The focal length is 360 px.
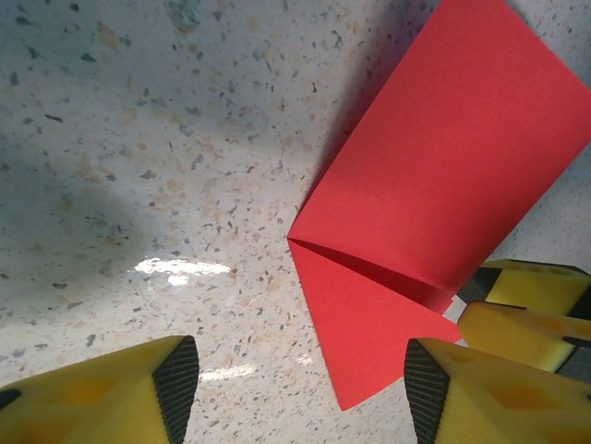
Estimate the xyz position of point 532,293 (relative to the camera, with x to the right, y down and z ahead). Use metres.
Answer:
(0.124, 0.038, 0.186)

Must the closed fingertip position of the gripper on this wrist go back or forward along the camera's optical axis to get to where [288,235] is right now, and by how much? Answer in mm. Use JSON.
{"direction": "forward", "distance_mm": 40}

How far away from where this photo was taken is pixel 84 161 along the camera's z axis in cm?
8.6

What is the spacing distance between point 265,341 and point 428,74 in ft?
0.399

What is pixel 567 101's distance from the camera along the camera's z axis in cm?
14.5

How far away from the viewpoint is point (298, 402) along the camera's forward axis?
0.189m

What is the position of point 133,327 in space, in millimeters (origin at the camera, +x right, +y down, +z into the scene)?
(-51, 34, 113)

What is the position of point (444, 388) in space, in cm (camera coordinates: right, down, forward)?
(2.9, 3.2, 6.9)

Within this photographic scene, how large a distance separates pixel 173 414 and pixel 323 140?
91 millimetres

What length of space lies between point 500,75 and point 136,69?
12.6 cm

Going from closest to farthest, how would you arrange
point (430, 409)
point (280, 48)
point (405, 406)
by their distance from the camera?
point (430, 409) < point (280, 48) < point (405, 406)

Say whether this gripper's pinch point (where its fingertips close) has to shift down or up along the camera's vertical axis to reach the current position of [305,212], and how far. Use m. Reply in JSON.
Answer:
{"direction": "up", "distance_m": 0.038}

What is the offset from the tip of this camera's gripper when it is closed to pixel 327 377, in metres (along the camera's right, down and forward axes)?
(0.016, 0.050, 0.101)

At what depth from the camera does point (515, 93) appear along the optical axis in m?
0.138

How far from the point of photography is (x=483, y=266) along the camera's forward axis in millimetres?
195

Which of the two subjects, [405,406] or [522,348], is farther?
[405,406]

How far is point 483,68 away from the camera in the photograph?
0.130m

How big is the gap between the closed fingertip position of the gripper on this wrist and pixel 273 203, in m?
0.051

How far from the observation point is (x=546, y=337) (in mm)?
128

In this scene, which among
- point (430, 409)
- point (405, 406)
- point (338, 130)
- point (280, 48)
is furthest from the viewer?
point (405, 406)

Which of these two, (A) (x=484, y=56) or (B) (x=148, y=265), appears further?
(A) (x=484, y=56)

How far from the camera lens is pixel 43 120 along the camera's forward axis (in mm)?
78

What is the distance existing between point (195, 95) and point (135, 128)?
0.057ft

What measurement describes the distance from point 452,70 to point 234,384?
0.151m

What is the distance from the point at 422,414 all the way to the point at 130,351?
0.219ft

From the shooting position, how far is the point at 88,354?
4.27 inches
